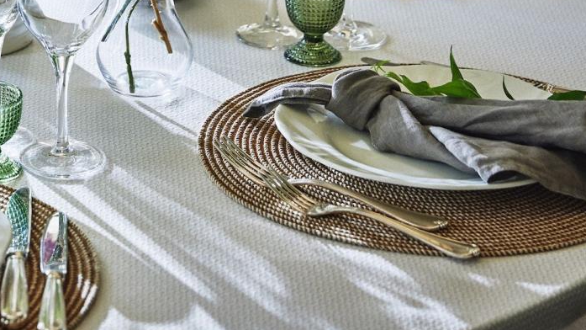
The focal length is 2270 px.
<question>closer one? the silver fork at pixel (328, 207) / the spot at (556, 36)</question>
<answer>the silver fork at pixel (328, 207)</answer>
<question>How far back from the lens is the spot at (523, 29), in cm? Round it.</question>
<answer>around 197 centimetres</answer>
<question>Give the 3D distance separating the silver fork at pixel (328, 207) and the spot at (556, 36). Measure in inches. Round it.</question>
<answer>around 15 inches</answer>
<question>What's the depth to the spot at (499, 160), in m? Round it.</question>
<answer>around 1.66 metres</answer>
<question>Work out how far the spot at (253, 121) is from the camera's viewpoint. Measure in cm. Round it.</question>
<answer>around 180 centimetres</answer>
